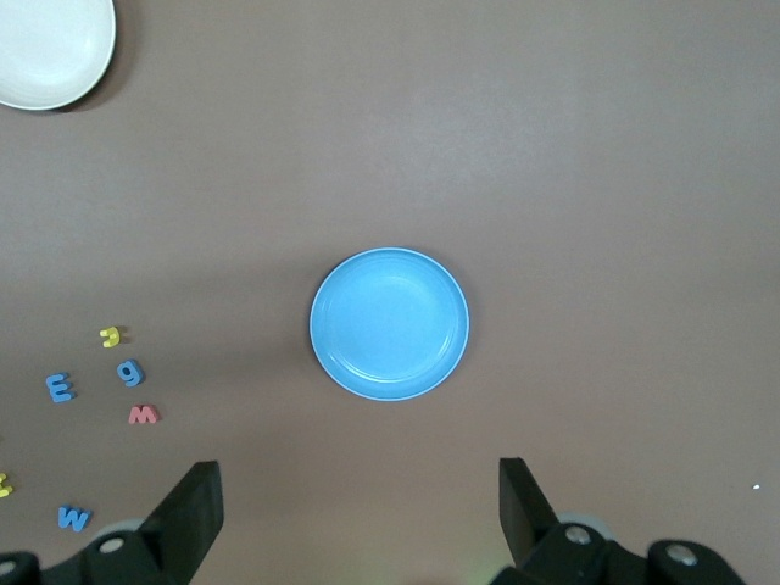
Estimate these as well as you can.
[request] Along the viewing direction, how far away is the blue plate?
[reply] The depth is 23.9 inches.
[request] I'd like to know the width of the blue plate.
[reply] The blue plate: about 7.9 inches.
